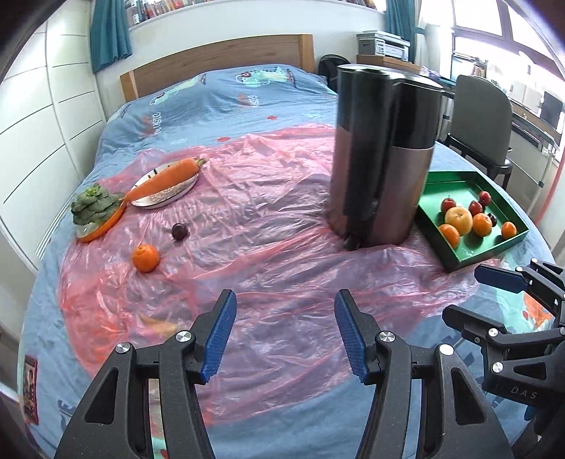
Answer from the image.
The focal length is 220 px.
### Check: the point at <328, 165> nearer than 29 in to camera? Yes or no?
Yes.

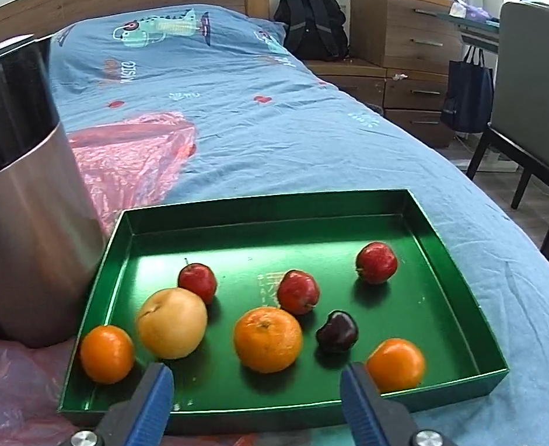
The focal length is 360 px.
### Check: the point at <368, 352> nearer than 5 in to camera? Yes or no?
No.

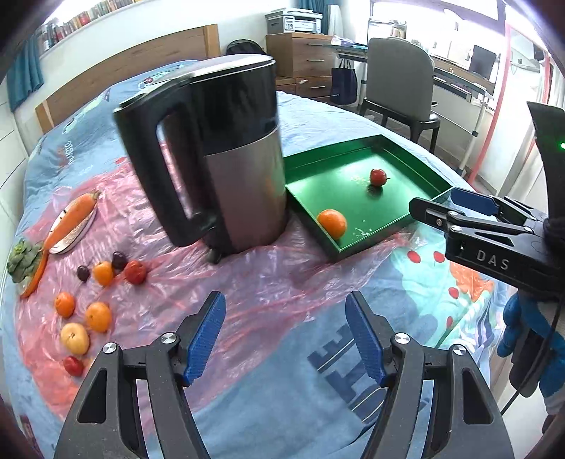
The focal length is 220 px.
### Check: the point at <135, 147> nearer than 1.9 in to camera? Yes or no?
No.

